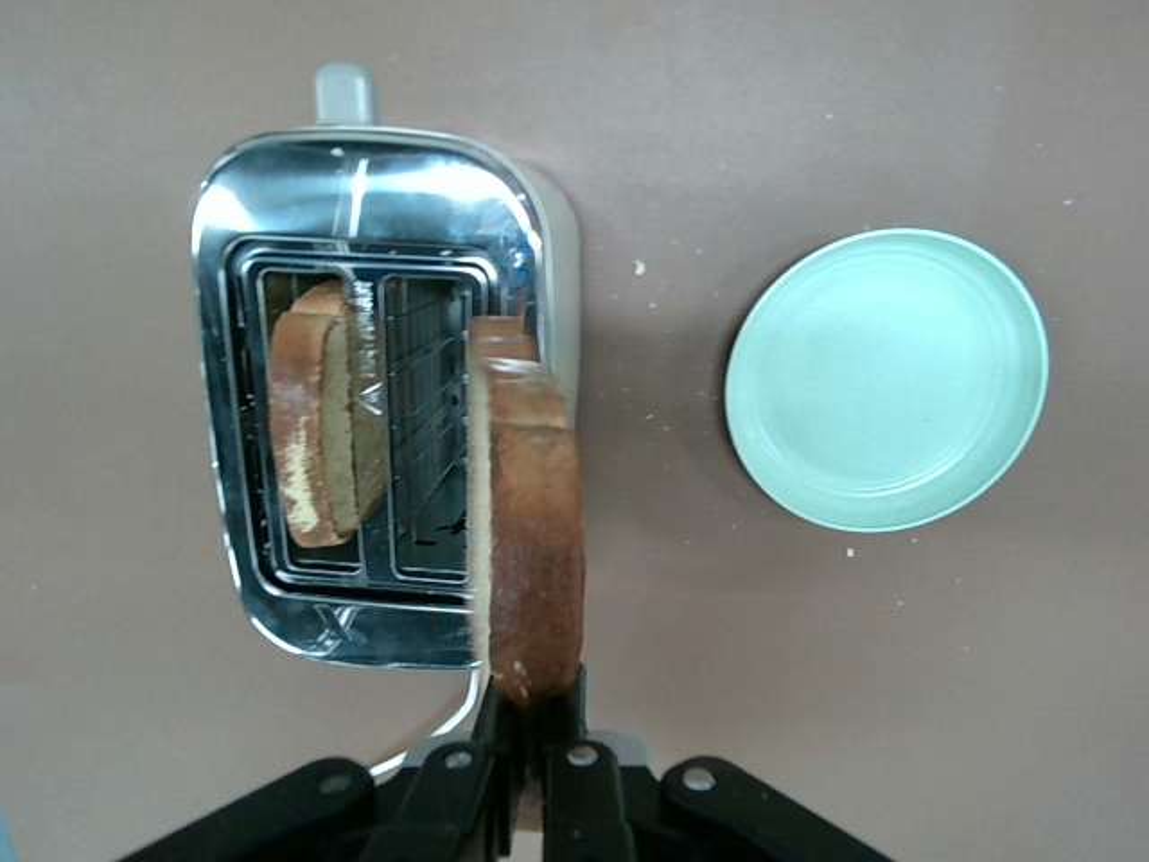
Before I go further, how long is the bread at <329, 440>?
Options: 2 cm | 10 cm | 5 cm | 22 cm
-> 10 cm
What's the straight distance from the bread at <329, 440> over to the mint-green plate at <887, 376>?
Options: 21 cm | 12 cm | 36 cm
-> 36 cm
width of the mint-green plate at <887, 376>?
Options: 20 cm | 10 cm
-> 20 cm
